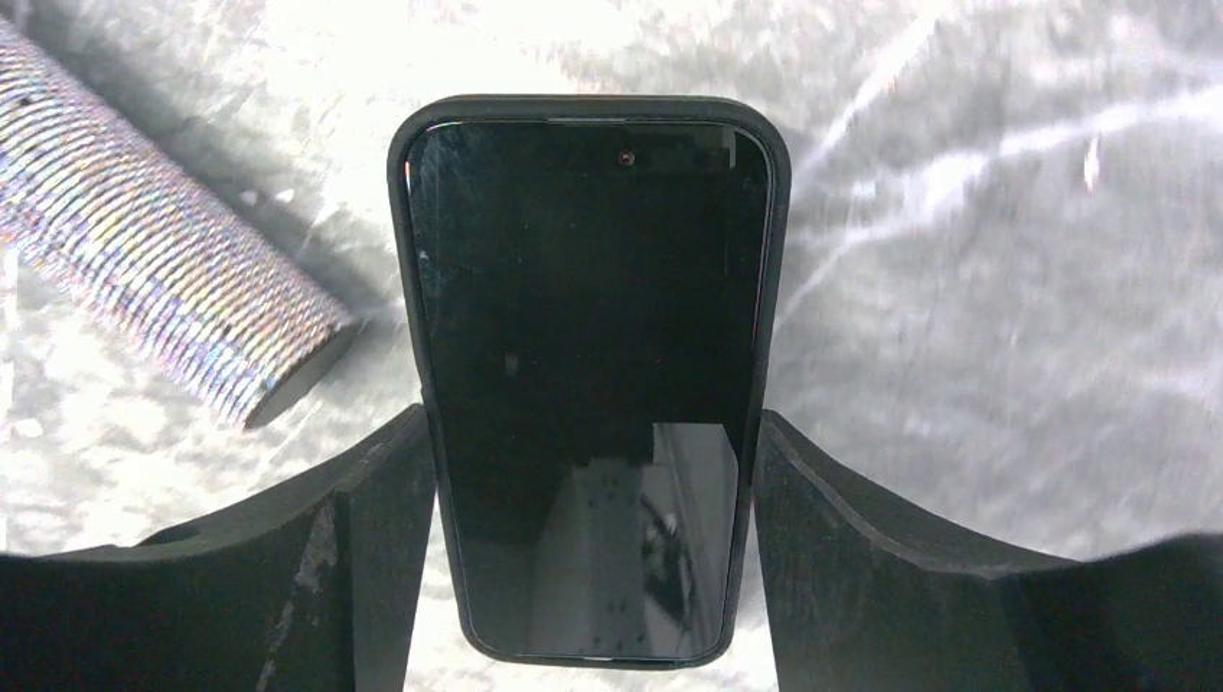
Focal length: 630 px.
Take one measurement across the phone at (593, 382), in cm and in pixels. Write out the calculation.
Real size ≈ 7.3 cm
Edges: (423, 382), (763, 382)
Size in the image = 763 - 423 = 340 px
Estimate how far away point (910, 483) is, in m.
0.17
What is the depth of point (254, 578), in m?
0.07
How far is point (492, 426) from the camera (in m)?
0.14
